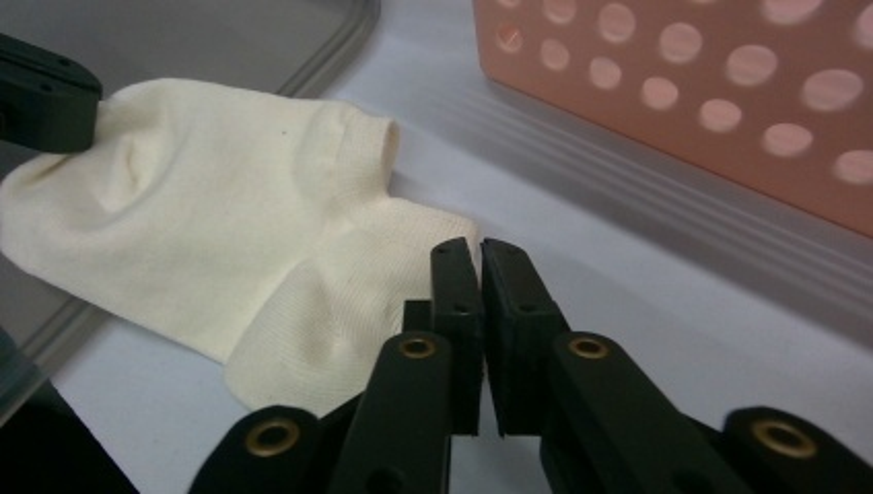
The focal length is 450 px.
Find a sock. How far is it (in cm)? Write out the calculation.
Location: (208, 229)
Edge pixels: (172, 339), (316, 101)
Size in the image = sqrt((316 - 172)^2 + (339 - 101)^2) = 278 px
True size: about 8.1 cm
Distance = focal length * true size / size in the image = 450 * 8.1 / 278 = 13.1 cm
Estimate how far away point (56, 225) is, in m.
0.125
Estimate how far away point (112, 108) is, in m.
0.139
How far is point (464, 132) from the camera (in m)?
0.146
